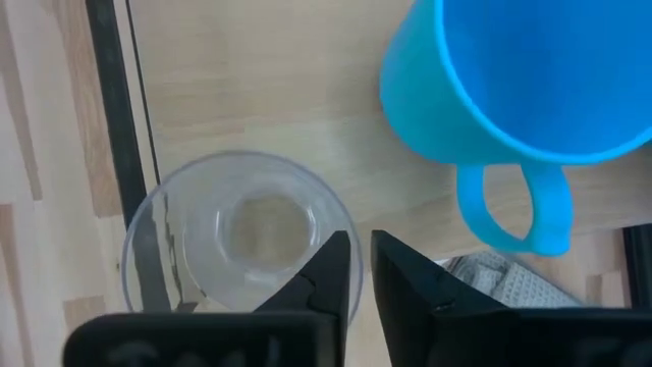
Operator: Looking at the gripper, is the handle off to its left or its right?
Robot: Right
